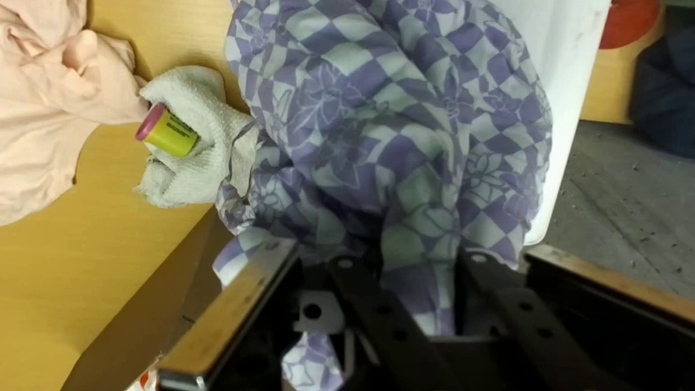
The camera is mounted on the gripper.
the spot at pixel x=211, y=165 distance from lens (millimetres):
481
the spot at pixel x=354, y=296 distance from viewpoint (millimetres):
104
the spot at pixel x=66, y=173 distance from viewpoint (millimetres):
568
